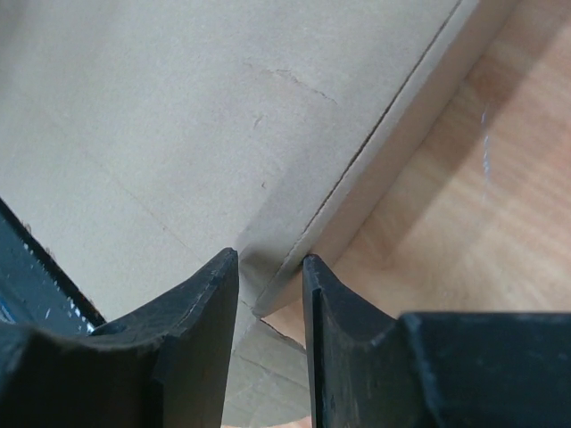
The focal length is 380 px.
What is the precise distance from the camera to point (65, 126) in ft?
0.660

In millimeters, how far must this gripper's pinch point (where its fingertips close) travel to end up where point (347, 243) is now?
62

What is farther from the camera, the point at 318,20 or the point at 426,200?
the point at 426,200

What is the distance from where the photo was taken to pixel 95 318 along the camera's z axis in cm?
29.4

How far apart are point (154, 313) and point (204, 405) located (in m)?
0.027

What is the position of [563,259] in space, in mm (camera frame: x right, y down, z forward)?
(122, 20, 166)

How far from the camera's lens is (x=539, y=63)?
16.6cm

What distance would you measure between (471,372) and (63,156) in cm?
22.1

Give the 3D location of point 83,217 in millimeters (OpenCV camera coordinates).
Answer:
(-104, 2, 196)

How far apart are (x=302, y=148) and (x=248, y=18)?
0.196 ft

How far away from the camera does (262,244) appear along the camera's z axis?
0.150 meters

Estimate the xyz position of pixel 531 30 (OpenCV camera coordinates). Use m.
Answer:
(0.108, -0.081, 0.166)

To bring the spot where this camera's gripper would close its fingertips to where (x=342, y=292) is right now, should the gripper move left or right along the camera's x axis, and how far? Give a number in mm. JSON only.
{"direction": "right", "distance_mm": 21}

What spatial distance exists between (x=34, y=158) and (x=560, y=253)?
0.891ft

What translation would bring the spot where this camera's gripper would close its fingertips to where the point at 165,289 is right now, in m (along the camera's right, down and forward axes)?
(-0.048, 0.017, 0.025)

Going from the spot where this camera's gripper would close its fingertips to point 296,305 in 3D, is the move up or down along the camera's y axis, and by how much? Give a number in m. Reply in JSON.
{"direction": "down", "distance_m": 0.033}

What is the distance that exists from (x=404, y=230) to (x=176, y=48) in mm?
138

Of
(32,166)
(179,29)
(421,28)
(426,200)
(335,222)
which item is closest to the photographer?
(421,28)

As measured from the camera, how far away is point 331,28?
0.134 metres

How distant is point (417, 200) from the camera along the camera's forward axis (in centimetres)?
19.0

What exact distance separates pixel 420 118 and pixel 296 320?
0.124 metres

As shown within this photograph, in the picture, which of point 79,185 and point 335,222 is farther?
point 79,185

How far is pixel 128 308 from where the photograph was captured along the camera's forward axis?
0.606 ft

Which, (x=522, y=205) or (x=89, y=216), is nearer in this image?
(x=522, y=205)

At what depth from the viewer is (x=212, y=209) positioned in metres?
0.160

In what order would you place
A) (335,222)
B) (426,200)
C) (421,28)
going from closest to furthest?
(421,28)
(335,222)
(426,200)

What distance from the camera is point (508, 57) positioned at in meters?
0.170
